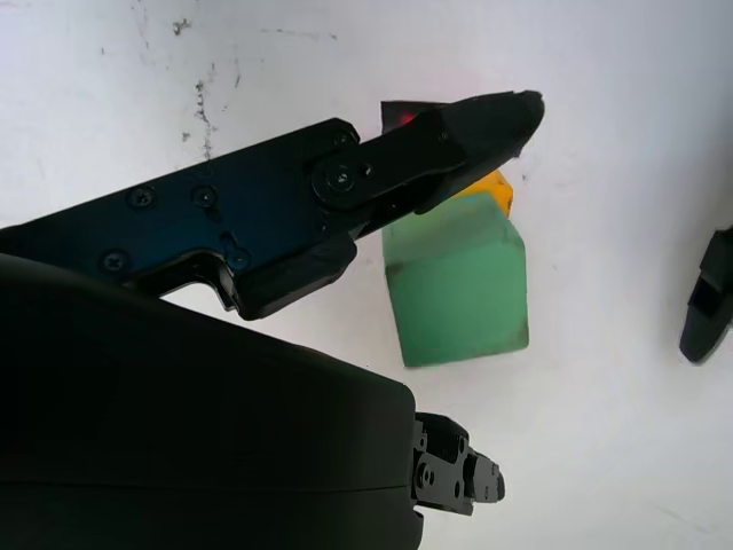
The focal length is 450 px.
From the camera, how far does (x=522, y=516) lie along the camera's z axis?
470 mm

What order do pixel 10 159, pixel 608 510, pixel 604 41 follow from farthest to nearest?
pixel 608 510 > pixel 10 159 > pixel 604 41

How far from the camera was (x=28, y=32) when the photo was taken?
248 millimetres

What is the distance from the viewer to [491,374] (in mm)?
371

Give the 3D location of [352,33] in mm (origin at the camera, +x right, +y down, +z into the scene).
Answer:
(-13, -133, 246)

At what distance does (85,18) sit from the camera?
0.244 meters

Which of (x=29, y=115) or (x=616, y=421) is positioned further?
(x=616, y=421)

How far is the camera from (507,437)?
0.410m

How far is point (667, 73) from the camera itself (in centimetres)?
25.7

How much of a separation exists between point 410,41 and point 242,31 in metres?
0.093

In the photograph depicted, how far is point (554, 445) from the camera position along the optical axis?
41.5cm

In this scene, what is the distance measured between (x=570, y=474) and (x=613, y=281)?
0.729 ft

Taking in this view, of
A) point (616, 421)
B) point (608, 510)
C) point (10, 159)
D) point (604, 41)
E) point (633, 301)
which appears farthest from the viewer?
point (608, 510)

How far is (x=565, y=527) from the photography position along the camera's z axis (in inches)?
18.97

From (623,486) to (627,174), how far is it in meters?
0.331

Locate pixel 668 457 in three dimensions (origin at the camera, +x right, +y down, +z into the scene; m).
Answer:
(0.279, 0.174, 0.426)

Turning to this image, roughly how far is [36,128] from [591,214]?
0.357 metres

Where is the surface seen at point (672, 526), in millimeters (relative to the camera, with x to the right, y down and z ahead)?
(320, 270, 481)

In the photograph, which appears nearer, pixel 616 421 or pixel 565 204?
pixel 565 204

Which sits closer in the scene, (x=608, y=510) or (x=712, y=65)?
(x=712, y=65)

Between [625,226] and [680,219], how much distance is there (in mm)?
36

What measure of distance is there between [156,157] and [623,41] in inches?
11.16

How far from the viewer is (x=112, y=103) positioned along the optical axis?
0.265 metres
